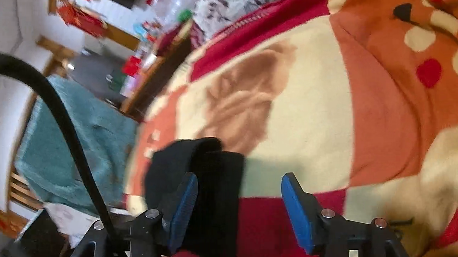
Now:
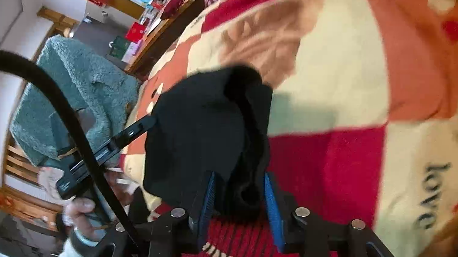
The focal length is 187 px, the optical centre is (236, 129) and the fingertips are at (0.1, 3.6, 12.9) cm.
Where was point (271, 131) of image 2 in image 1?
[242, 195]
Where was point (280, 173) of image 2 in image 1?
[251, 233]
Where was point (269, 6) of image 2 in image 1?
[245, 60]
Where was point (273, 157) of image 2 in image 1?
[243, 218]
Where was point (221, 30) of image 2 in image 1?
[204, 85]
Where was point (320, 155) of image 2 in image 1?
[286, 217]
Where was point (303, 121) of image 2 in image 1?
[271, 187]
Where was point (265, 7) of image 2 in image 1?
[242, 60]
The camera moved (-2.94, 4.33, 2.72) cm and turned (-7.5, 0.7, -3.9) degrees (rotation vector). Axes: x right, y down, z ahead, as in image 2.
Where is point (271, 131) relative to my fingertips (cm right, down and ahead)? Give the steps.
Same point in image 1: (242, 195)
Lens distortion: small
Corrected for the turn = (242, 195) rotated by (7.5, -0.7, 3.9) degrees = (236, 169)
Shift in y = 169 − 131 = 38 px
Pixels from centre = 169 − 129 = 40 px
Depth = (focal length × move down − pixels from centre × move ahead) ÷ shift = (187 × 4.33 − 40 × 2.72) ÷ 38 = (809.71 − 108.8) ÷ 38 = 700.91 ÷ 38 = 18.4 cm
Right of the camera = (x − centre x) × depth ÷ focal length = (271 − 236) × 18.4 ÷ 187 = 3.4 cm
Down from the camera = (y − centre y) × depth ÷ focal length = (131 − 129) × 18.4 ÷ 187 = 0.2 cm
From the fingertips = (right, down, depth) − fingertips = (3.4, 0.2, 18.4) − (0.1, 3.6, 12.9) = (3.3, -3.4, 5.5) cm
Between the fingers? no
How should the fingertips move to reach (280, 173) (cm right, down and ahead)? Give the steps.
Same point in image 1: (251, 233)
Lens distortion: noticeable, but triangulation still works here
Corrected for the turn = (251, 233) rotated by (7.5, -0.7, 3.9) degrees = (242, 204)
Shift in x = 242 − 280 = -38 px
Pixels from centre = 242 − 236 = 6 px
Depth = (focal length × move right − pixels from centre × move ahead) ÷ shift = (187 × (-2.94) − 6 × 2.72) ÷ (-38) = (-549.78 − 16.32) ÷ (-38) = -566.1 ÷ (-38) = 14.9 cm
Right of the camera ≈ 3.6 cm
Down from the camera ≈ 3.7 cm
From the fingertips = (right, down, depth) − fingertips = (3.6, 3.7, 14.9) − (0.1, 3.6, 12.9) = (3.5, 0.1, 2.0) cm
Between the fingers? no
